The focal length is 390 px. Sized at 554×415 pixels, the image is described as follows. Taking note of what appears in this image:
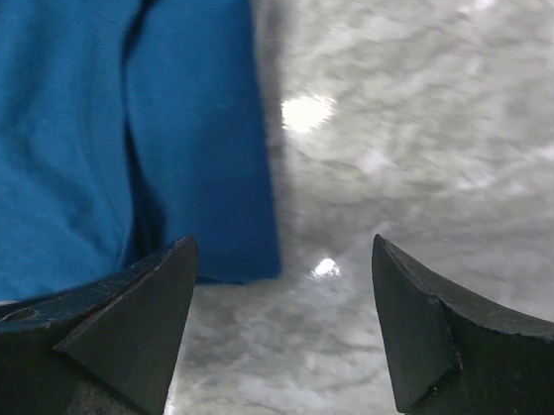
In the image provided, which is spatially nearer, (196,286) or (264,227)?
(264,227)

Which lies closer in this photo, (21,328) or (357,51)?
(21,328)

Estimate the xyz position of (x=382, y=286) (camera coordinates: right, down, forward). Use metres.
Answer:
(0.035, 0.026, 0.128)

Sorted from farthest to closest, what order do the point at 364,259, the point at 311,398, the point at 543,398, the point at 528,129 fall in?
1. the point at 311,398
2. the point at 364,259
3. the point at 528,129
4. the point at 543,398

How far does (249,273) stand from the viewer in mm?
189

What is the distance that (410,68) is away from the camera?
0.529ft

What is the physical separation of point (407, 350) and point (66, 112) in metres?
0.188

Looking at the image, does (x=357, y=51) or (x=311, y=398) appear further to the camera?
(x=311, y=398)

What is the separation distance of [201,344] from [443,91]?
181mm

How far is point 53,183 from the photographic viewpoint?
0.680 feet

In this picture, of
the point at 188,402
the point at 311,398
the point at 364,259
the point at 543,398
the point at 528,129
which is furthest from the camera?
the point at 188,402

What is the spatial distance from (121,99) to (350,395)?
0.185 m

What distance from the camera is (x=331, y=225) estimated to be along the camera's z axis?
185 mm

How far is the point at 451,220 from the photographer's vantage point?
16.6 centimetres

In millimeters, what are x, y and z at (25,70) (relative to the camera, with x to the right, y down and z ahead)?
(-124, -67, 194)

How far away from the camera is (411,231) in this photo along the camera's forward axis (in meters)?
0.173

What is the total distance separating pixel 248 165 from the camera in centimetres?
17.4

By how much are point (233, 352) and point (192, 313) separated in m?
0.031

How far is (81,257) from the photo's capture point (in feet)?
0.700

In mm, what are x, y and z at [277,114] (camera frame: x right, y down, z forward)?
(0, -44, 185)

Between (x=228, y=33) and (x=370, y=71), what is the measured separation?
2.47 inches

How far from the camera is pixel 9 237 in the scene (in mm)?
226
